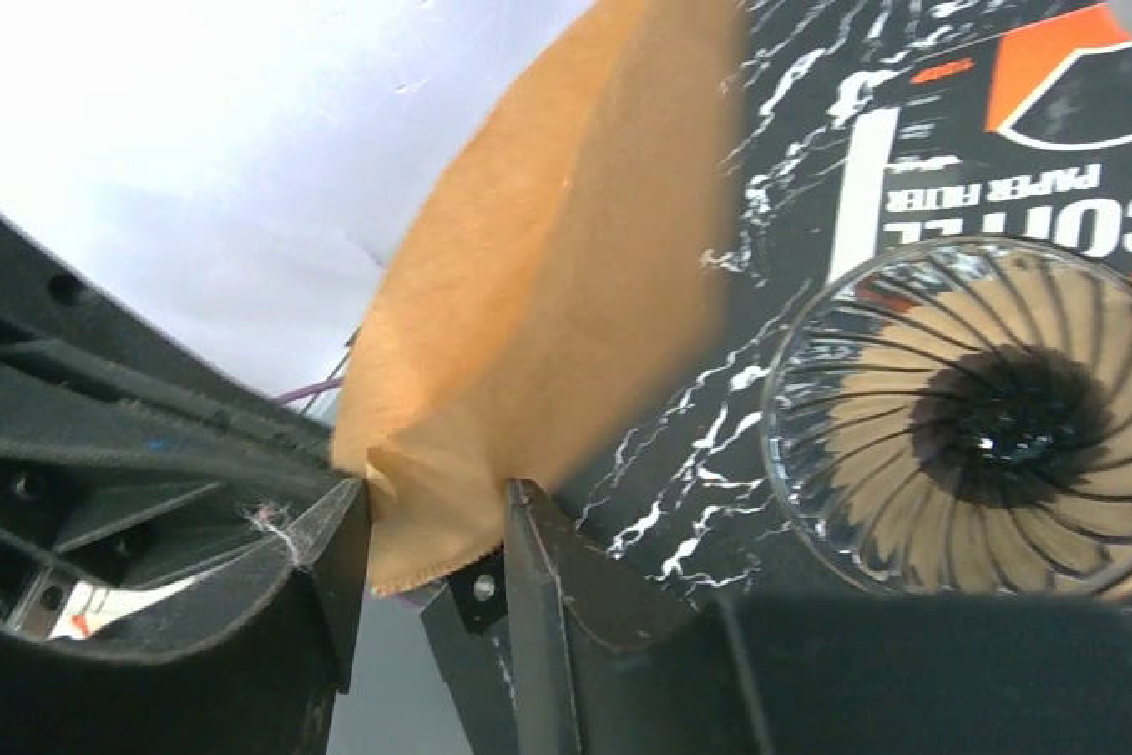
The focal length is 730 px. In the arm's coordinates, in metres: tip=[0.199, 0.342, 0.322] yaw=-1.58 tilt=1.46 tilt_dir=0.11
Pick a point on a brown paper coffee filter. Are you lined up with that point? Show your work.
Brown paper coffee filter: pixel (501, 418)
Where the gripper would land if lowered straight down: (929, 673)
Error right in the picture ≈ 0.020 m (measured parallel to the ground, though from here the point appears left of the landing spot)
Error up in the picture ≈ 0.010 m
Picture right, in the arm's axes = (cos(yaw), sin(yaw)) = (cos(-1.58), sin(-1.58)) = (-0.009, -1.000)
Picture up, in the arm's axes = (-sin(yaw), cos(yaw)) = (1.000, -0.009)
Move = error right × picture right + error up × picture up = 0.020 × (-0.009, -1.000) + 0.010 × (1.000, -0.009) = (0.010, -0.020) m
Target = tip + move = (0.199, 0.342) + (0.010, -0.020) = (0.209, 0.322) m
Distance to move = √(0.010² + (-0.020)²) = 0.022 m
Lined up (within 0.02 m)? 0.022 ≥ 0.02, so no
